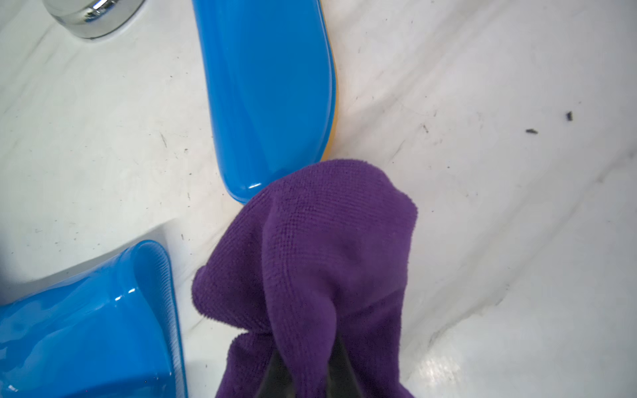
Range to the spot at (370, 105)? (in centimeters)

16 centimeters

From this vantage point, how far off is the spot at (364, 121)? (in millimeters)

158 millimeters

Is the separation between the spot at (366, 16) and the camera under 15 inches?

Yes

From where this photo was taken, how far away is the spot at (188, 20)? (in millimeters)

219 millimeters

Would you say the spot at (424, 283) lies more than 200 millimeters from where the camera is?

No

